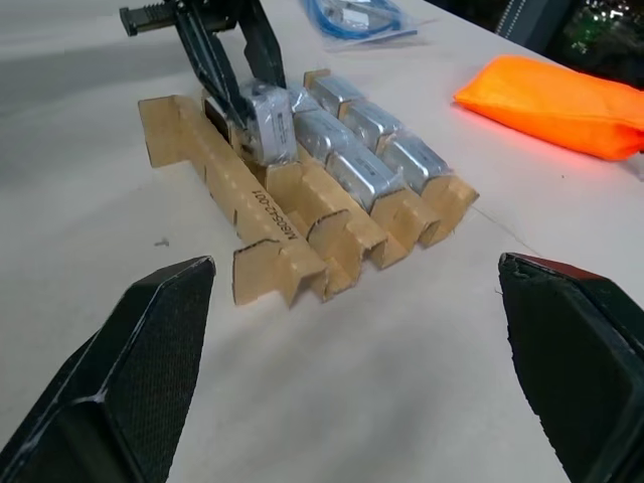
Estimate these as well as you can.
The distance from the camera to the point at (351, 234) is 23 cm.
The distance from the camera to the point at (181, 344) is 8 cm.
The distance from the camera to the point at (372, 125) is 29 cm.
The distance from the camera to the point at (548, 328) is 8 cm.
